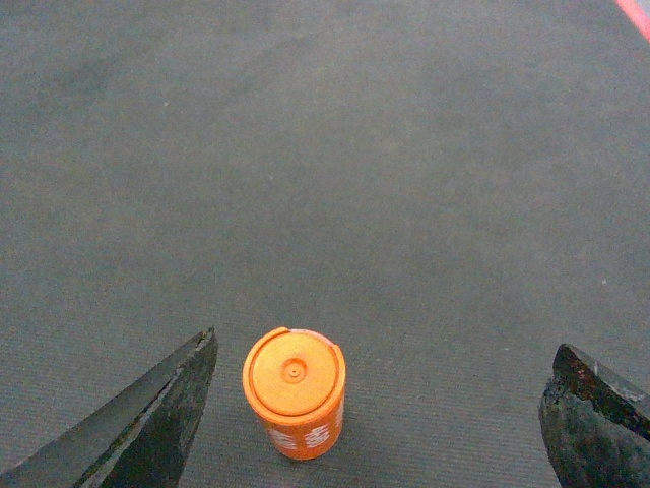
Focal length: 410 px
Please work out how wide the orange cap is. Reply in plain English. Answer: The orange cap: about 4 centimetres.
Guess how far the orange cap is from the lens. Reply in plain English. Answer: It's about 19 centimetres away.
